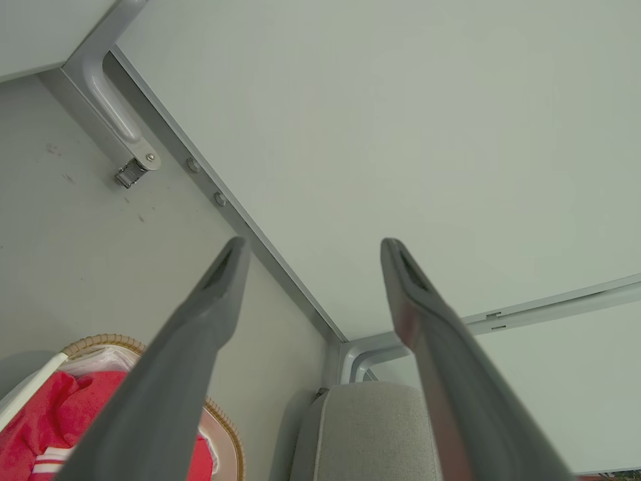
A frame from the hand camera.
Who is nearer to the camera, the seat located at [372, 428] or the clothing located at [45, 428]?
Answer:
the clothing
How far into the scene is the spot at [535, 308], counting from the camera?
Answer:
81.9 cm
How far does the camera sit from the spot at [176, 268]?
Answer:
62.4 cm
Estimate the real-world distance between the clothing located at [45, 428] and the spot at [127, 50].
Answer:
60.3 cm
I'd like the distance from the camera to the spot at [330, 258].
Answer:
80.1 cm
Straight-line distance, the seat located at [372, 428] to the spot at [402, 146]?
Answer:
52.9 cm
Which is further into the scene, the spot at [3, 59] or the spot at [127, 50]?
Answer:
the spot at [127, 50]
